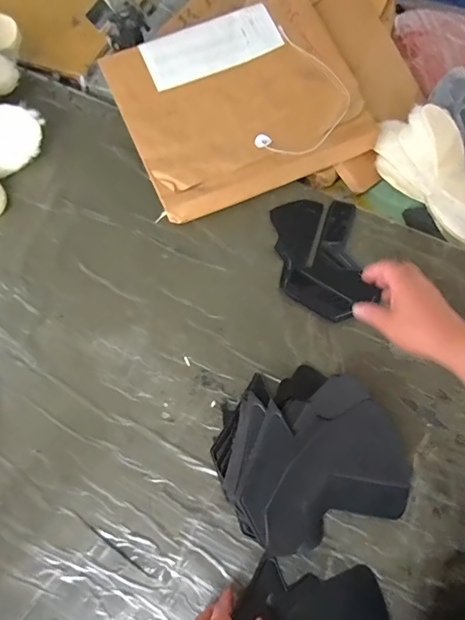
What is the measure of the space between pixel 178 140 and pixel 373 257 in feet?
1.080

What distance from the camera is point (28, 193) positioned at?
0.654m

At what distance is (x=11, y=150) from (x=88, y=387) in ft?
1.230

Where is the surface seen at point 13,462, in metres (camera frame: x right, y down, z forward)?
(-0.257, 0.181, 0.499)

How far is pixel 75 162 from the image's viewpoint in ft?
2.194

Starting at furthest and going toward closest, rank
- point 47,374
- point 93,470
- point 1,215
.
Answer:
point 1,215 → point 47,374 → point 93,470

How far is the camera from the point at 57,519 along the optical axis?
471 mm

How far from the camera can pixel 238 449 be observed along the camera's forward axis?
1.488 feet

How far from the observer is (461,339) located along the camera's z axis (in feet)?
1.312

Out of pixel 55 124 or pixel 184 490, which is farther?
pixel 55 124

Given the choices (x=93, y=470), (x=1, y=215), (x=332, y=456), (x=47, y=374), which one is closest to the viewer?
(x=332, y=456)

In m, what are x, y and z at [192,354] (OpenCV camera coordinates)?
(-0.051, 0.059, 0.550)

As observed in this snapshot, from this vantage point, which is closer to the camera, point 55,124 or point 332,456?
point 332,456

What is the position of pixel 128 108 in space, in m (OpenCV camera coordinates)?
(-0.151, -0.293, 0.647)

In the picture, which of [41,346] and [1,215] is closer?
[41,346]

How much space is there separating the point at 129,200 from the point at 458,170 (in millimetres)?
482

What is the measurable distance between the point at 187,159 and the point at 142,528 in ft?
1.606

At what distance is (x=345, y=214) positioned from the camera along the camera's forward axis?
614 millimetres

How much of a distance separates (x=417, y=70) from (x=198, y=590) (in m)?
0.895

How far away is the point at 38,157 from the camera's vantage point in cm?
67.1

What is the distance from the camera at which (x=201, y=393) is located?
1.727ft

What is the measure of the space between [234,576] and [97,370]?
0.958 ft

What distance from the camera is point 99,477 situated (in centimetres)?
48.8
